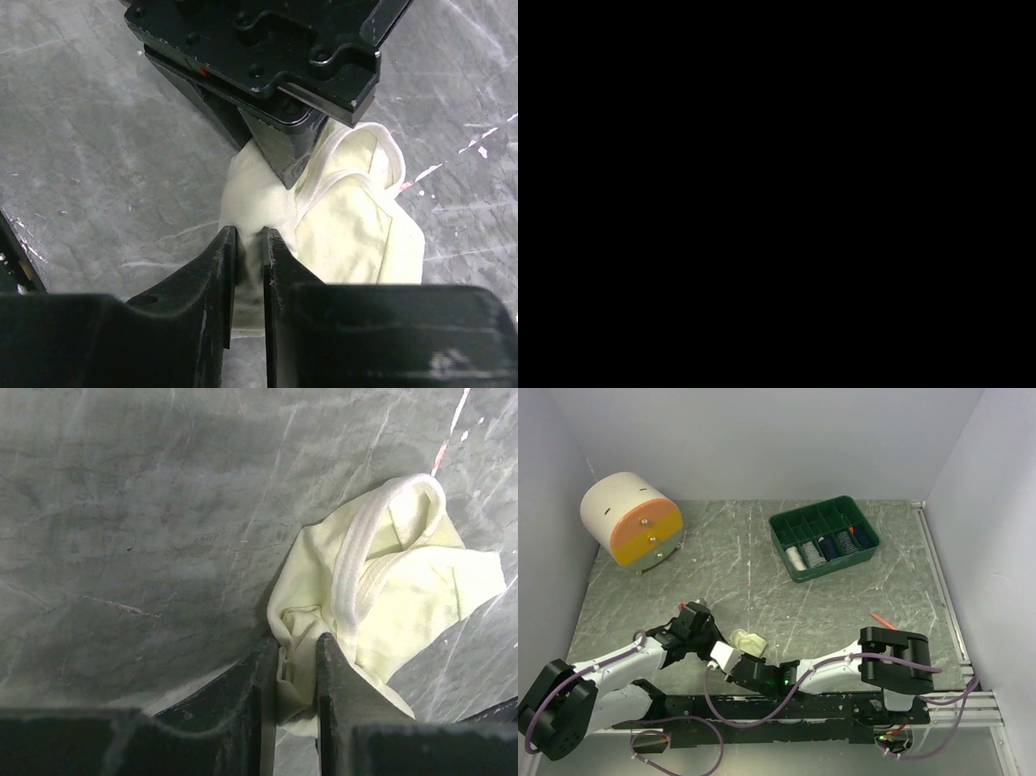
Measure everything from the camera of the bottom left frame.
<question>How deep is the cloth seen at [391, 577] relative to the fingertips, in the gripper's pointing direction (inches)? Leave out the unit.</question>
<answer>0.9</answer>
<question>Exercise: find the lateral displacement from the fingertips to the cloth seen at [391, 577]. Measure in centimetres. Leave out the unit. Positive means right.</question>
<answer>3.4</answer>
